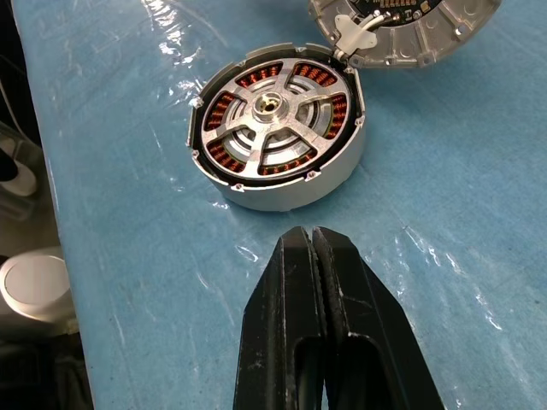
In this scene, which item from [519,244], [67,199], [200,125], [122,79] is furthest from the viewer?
[122,79]

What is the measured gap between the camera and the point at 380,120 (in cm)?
19.3

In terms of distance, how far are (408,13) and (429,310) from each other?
0.135 m

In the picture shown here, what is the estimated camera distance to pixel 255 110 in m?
0.169

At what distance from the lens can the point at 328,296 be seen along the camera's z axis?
6.9cm

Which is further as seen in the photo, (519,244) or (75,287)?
(75,287)

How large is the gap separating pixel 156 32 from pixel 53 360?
1.034 ft

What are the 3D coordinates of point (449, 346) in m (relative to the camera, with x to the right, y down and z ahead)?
(0.074, 0.059, 0.140)

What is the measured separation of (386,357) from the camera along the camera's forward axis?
56 mm

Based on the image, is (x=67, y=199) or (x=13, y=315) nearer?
(x=67, y=199)

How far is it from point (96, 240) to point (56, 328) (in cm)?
17.8

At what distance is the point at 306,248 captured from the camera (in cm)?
8.0

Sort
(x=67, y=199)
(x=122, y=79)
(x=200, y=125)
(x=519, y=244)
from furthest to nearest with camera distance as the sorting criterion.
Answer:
(x=122, y=79) > (x=67, y=199) > (x=200, y=125) > (x=519, y=244)

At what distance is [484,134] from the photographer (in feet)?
0.570

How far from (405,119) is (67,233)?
0.224 meters

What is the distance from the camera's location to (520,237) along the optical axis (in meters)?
0.150

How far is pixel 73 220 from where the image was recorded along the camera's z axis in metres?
0.223

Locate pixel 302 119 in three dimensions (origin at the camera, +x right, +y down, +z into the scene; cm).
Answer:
(1.6, -4.4, 16.8)

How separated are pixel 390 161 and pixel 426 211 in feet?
0.108

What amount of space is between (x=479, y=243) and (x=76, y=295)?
22.0 centimetres

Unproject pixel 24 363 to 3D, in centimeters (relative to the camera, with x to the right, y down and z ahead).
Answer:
(-21.2, 13.4, 28.5)

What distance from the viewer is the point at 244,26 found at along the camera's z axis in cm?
26.0

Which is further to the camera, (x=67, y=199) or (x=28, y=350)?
(x=28, y=350)
